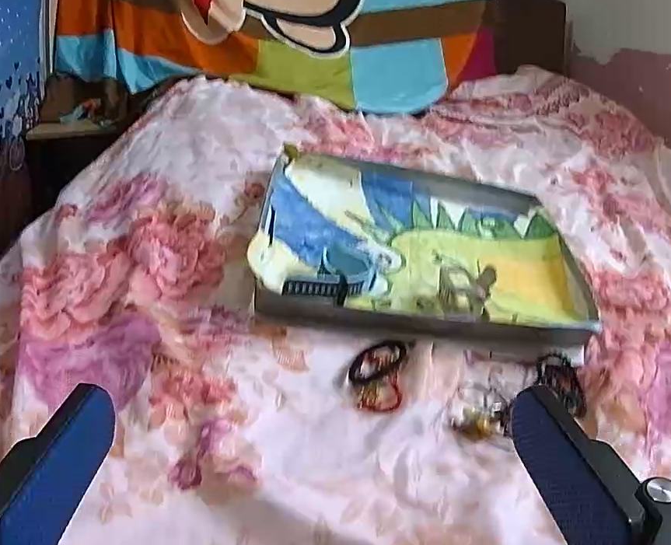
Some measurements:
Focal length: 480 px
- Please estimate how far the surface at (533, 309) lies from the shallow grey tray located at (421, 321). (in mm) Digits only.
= 151
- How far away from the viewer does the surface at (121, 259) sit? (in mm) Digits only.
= 460
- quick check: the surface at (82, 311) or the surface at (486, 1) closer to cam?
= surface at (82, 311)
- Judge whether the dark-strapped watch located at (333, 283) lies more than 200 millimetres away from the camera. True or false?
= True.
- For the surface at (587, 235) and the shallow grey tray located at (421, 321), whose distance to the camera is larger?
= surface at (587, 235)
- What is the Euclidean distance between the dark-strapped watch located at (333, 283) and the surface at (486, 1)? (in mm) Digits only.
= 1460
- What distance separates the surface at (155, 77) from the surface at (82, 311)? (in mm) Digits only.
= 1047
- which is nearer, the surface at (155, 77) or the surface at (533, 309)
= surface at (533, 309)
